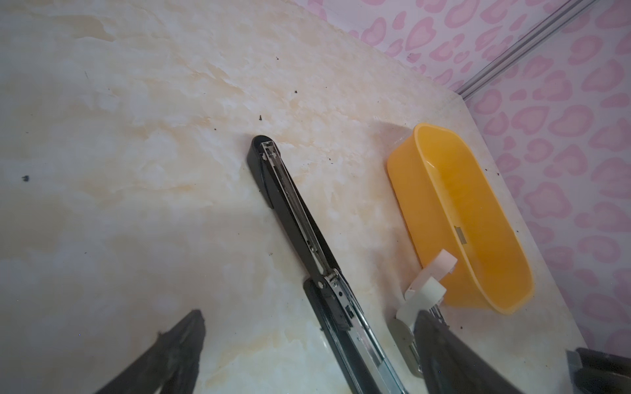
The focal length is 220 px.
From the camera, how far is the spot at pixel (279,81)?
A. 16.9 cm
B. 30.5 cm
B. 30.5 cm
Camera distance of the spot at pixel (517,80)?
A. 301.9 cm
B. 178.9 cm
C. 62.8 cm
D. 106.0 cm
C. 62.8 cm
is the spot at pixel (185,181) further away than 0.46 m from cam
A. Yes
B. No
B. No
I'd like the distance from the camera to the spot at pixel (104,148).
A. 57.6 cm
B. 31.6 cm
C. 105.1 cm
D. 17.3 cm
D. 17.3 cm
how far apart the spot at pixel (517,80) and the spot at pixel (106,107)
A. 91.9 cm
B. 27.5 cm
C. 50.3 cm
A. 91.9 cm
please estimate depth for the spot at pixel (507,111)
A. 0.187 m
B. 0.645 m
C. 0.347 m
B. 0.645 m
